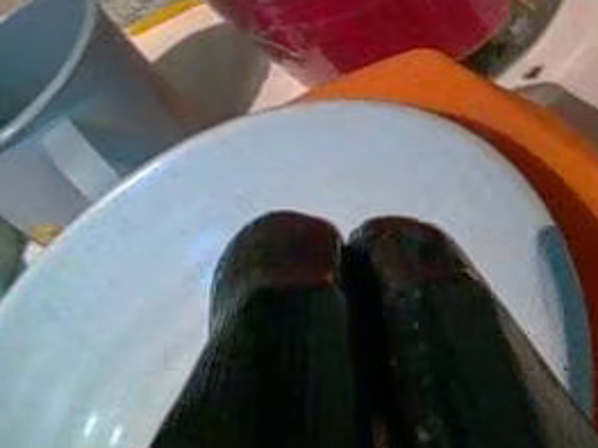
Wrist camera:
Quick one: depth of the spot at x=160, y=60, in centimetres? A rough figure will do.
41 centimetres

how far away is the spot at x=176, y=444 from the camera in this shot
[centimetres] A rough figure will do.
7 centimetres

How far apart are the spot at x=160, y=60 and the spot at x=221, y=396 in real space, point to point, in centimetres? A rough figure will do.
36 centimetres

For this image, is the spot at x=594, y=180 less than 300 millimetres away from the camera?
yep

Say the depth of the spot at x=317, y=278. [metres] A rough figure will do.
0.08 metres

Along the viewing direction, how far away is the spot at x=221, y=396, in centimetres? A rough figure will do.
7 centimetres

